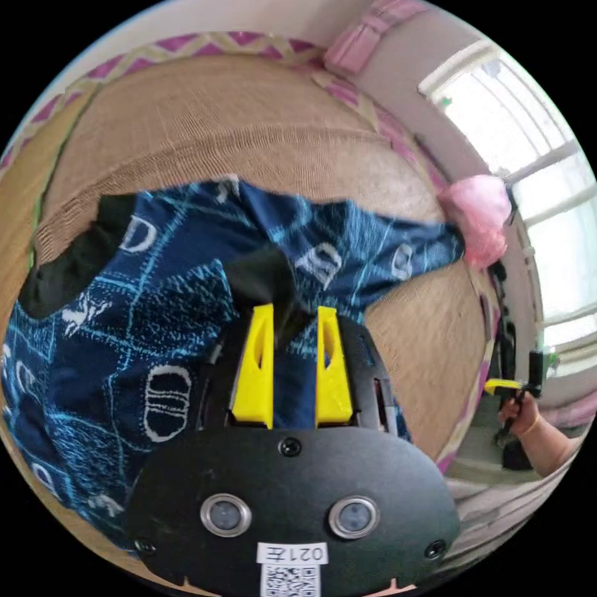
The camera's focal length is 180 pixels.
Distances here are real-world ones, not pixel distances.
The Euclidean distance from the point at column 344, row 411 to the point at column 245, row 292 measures 13 cm.
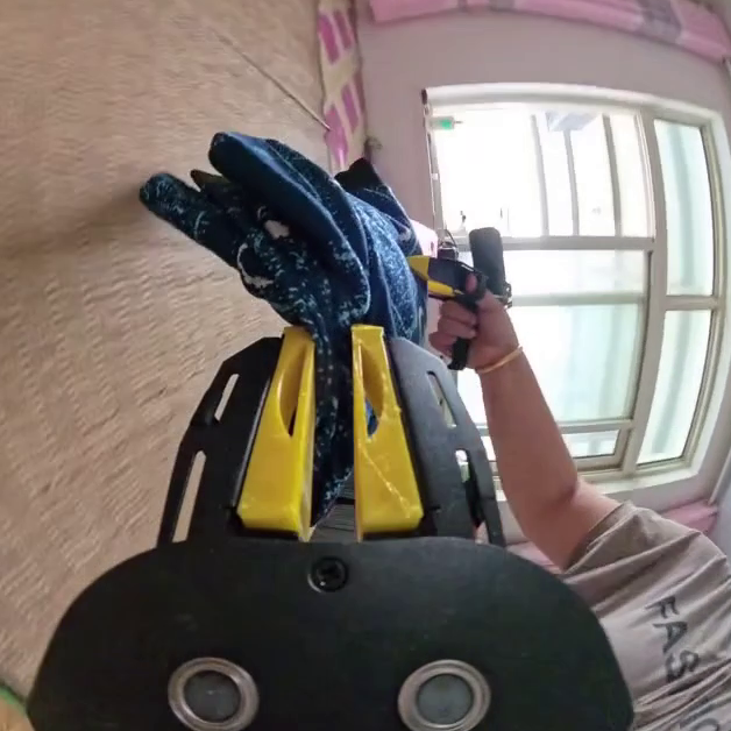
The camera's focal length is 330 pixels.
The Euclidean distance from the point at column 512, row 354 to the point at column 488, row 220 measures 125 cm.
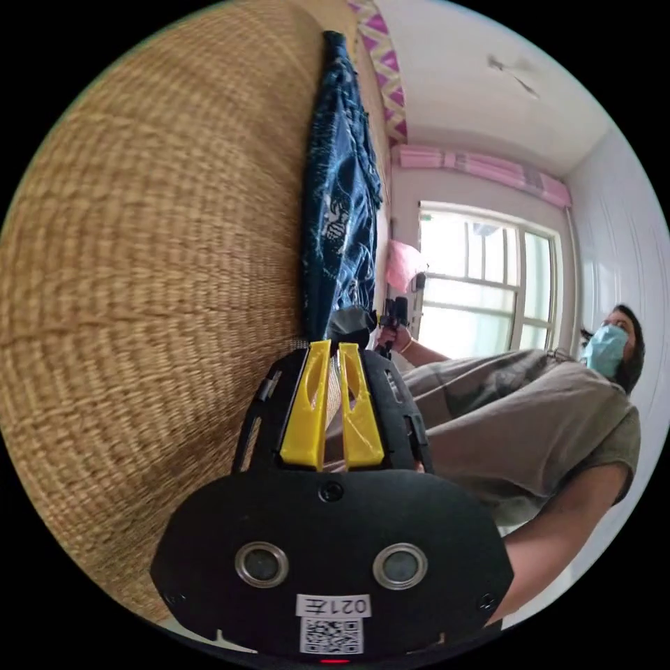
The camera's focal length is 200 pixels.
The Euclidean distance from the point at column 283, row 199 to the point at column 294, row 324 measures 11 cm.
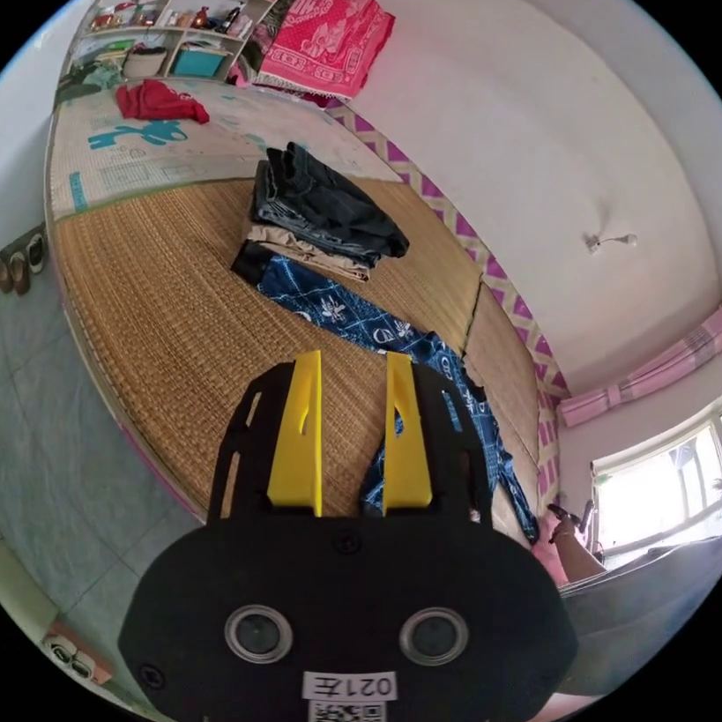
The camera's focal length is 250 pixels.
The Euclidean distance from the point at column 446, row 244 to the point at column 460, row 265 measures 16 cm.
